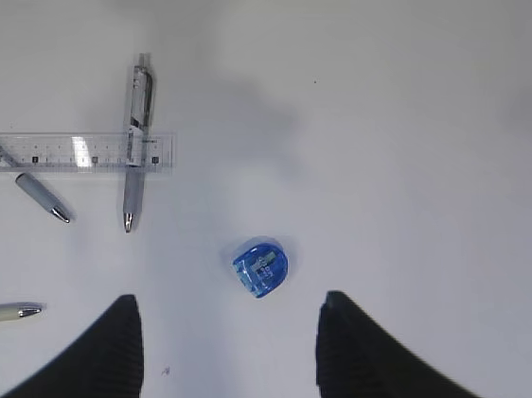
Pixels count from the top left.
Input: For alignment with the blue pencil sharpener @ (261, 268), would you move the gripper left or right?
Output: Right
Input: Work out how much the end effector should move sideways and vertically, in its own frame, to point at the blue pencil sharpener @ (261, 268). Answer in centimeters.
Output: Right 3.1 cm, down 11.9 cm
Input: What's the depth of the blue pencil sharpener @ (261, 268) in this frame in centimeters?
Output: 36.2 cm
